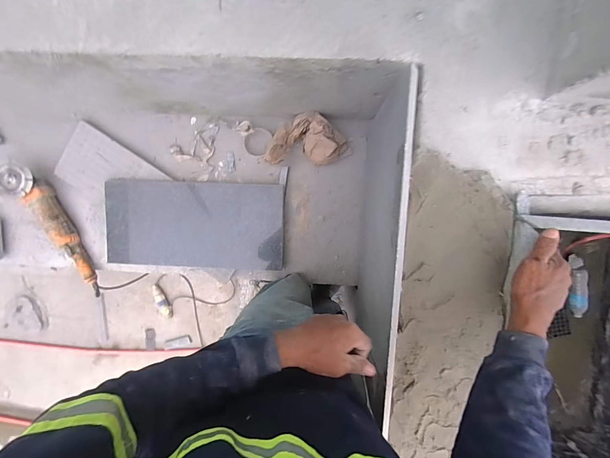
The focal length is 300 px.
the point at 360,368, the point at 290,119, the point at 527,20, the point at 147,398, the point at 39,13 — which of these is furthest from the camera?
the point at 290,119

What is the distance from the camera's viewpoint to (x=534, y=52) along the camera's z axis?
18.46 inches

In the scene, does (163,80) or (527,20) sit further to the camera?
(163,80)

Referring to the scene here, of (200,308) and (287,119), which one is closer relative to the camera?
(287,119)

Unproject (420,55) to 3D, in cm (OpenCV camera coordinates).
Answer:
(18.4, -27.7, 48.2)

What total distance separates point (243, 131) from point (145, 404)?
2.233 ft

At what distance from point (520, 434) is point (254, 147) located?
0.790 metres

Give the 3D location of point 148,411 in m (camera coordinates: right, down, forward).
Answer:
(-0.165, 0.193, 0.320)

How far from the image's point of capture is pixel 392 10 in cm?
48.2

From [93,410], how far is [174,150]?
29.24 inches

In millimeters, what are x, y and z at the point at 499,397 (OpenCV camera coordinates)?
(234, 203, 365)

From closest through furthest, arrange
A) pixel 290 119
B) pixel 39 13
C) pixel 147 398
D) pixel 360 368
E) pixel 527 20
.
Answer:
1. pixel 147 398
2. pixel 360 368
3. pixel 527 20
4. pixel 39 13
5. pixel 290 119

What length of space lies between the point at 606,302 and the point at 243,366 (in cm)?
197.2

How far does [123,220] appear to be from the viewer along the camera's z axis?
872 millimetres

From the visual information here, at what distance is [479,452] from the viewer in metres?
0.344

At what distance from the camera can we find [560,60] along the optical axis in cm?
45.3

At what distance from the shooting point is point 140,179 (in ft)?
2.864

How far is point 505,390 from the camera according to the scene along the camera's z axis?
1.195 ft

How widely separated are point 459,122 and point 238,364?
0.484 m

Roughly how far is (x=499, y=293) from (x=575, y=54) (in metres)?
0.360

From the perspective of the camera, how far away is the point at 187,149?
873mm

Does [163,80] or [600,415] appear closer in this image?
[163,80]

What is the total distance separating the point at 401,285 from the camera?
49.0 cm
